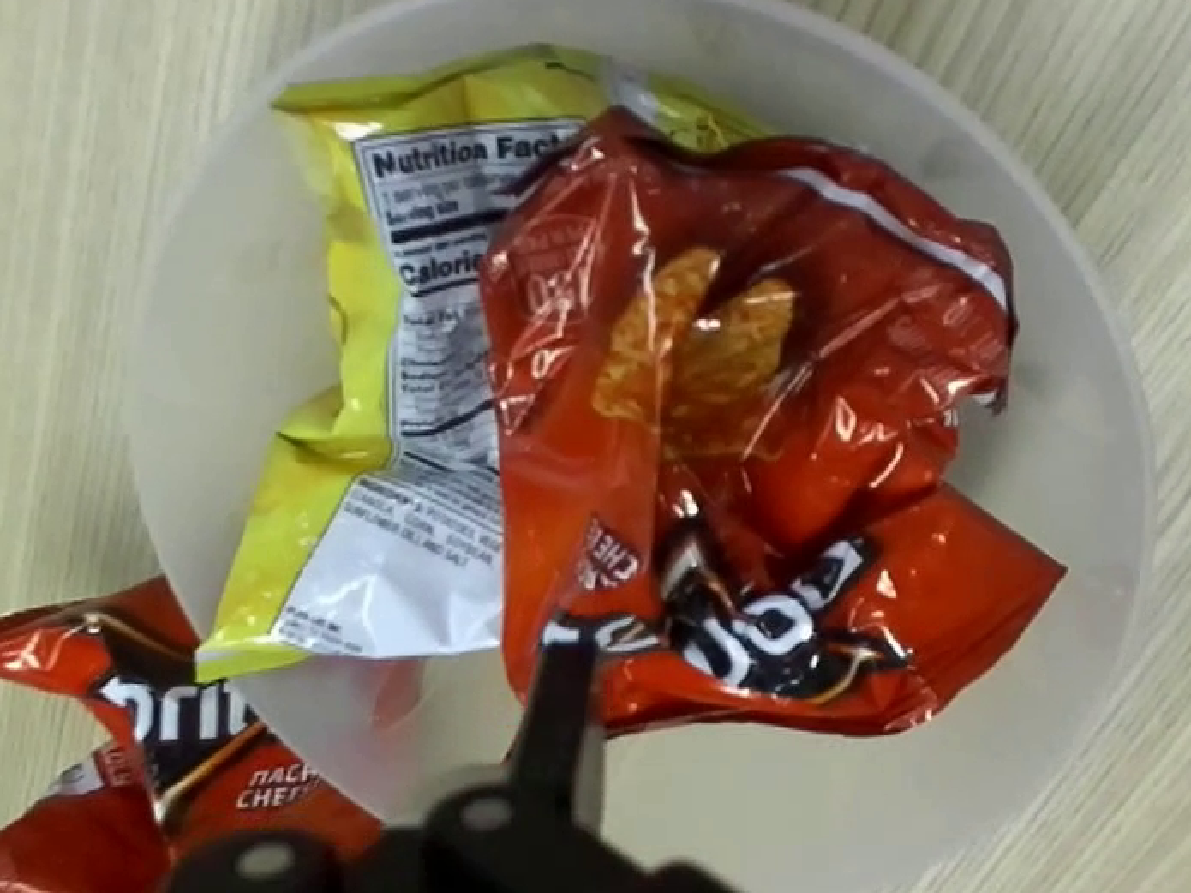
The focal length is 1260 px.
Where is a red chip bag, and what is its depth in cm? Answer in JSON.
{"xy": [749, 305], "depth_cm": 22.3}
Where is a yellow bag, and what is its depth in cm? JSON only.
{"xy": [369, 559], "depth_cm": 26.8}
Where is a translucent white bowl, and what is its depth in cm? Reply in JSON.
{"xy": [818, 816], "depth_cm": 32.1}
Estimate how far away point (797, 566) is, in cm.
23.6
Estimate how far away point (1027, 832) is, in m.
0.367
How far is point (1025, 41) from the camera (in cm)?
26.8
